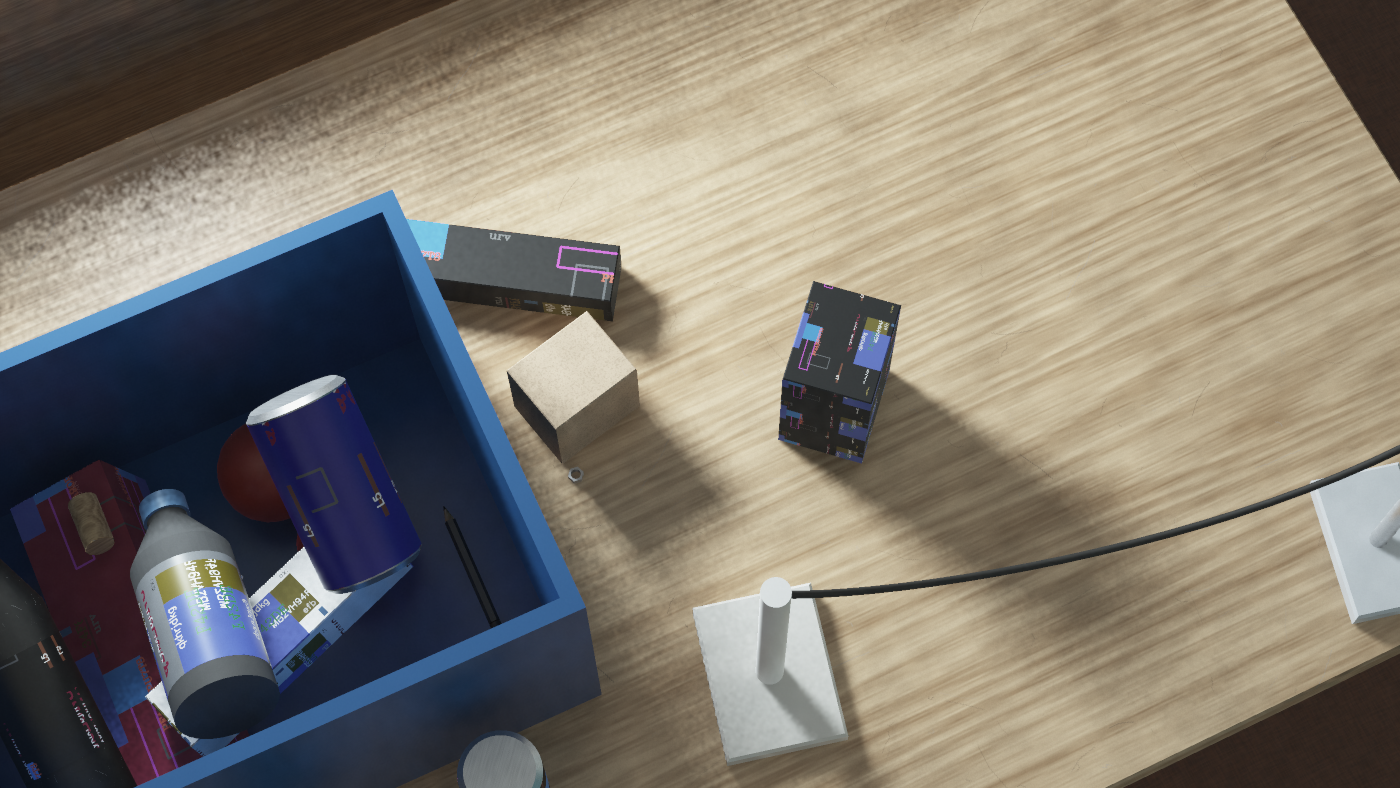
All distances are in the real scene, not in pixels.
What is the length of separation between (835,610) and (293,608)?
372mm

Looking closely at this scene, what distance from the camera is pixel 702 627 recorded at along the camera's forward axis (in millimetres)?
1708

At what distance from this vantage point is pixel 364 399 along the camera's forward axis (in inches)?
70.04

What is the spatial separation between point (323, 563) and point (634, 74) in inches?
19.76

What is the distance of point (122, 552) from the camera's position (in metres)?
1.66

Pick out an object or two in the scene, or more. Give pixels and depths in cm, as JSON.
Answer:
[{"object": "pencil", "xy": [471, 570], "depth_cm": 172.8}, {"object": "cylinder", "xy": [91, 523], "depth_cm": 164.2}]

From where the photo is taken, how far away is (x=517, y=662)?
5.063ft

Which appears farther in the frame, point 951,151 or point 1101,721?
point 951,151

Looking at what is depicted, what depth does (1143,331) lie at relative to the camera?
1796 mm

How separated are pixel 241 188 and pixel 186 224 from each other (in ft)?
0.16

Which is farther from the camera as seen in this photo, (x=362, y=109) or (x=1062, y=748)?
(x=362, y=109)

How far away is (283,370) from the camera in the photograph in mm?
1740

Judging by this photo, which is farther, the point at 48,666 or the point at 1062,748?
the point at 1062,748

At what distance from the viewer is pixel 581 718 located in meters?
1.70

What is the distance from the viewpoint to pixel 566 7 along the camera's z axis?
188.9 cm

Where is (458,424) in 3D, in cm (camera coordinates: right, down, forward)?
(-16.9, 2.1, 177.2)

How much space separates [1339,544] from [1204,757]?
630 mm

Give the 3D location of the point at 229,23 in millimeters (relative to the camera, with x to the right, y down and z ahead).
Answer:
(-360, -283, 1940)
